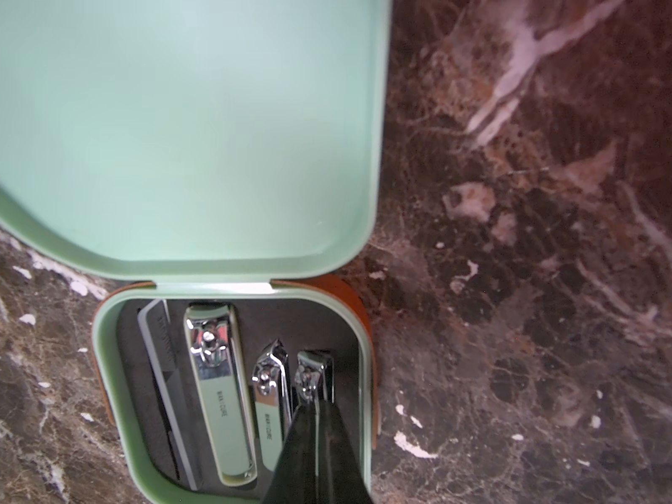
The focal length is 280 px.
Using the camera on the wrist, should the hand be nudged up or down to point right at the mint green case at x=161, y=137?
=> up
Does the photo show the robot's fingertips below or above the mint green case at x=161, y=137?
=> below
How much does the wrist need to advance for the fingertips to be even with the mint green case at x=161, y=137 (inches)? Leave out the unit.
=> 0.4
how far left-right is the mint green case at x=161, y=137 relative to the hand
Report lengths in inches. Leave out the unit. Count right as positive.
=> -1.5
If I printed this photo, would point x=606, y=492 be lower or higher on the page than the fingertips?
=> lower
